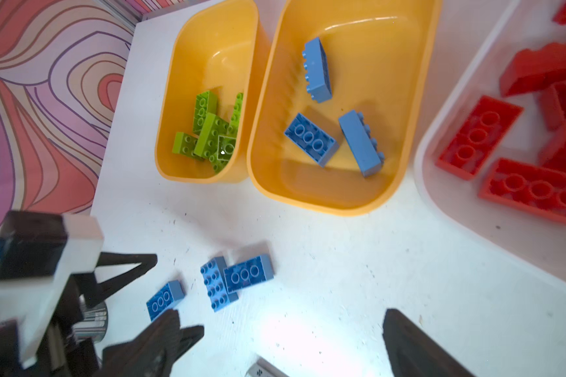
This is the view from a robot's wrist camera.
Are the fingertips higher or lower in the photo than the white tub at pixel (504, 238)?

In the photo, the fingertips appear lower than the white tub at pixel (504, 238).

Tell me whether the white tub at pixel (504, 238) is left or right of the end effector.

With respect to the fingers, the white tub at pixel (504, 238) is located on the right.

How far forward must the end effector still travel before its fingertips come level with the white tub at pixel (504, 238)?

Measured along the approach axis, the fingertips are short of the white tub at pixel (504, 238) by 9.4cm.

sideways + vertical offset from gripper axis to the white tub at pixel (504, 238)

The sideways and vertical offset from the gripper's axis to the white tub at pixel (504, 238) is 20.1cm right and 3.1cm down.

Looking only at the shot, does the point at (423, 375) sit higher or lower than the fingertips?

The point at (423, 375) is lower in the shot.

